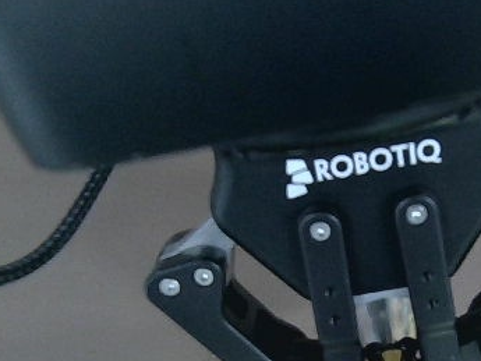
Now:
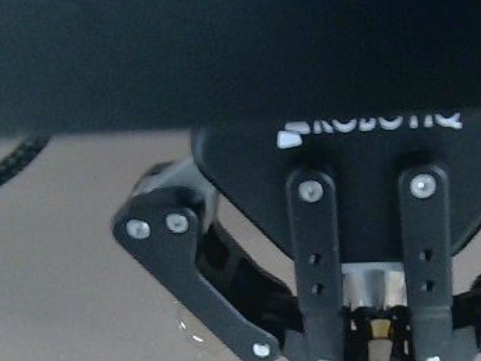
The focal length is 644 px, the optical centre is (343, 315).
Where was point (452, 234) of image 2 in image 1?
[447, 256]
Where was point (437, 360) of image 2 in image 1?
out of view
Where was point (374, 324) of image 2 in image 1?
[385, 354]
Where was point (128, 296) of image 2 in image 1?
out of view
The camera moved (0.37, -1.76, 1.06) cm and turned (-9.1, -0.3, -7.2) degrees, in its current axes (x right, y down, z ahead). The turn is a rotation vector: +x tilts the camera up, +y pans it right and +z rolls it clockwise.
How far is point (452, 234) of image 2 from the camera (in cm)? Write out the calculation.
Match in image 1: (447, 256)
Lens distortion: small
Without the rotation = (447, 256) rotated by (9.1, 0.3, 7.2) degrees = (467, 165)
Parallax in y = 165 − 234 = -69 px
Pixels from centre = 165 − 315 = -150 px
Depth = (focal length × move down − pixels from centre × move ahead) / parallax = (644 × (-1.76) − (-150) × 1.06) / (-69) = (-1133.44 − (-159)) / (-69) = -974.44 / (-69) = 14.1 cm
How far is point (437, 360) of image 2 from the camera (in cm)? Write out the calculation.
Match in image 1: out of view, so can't triangulate
Depth ≈ 16.2 cm
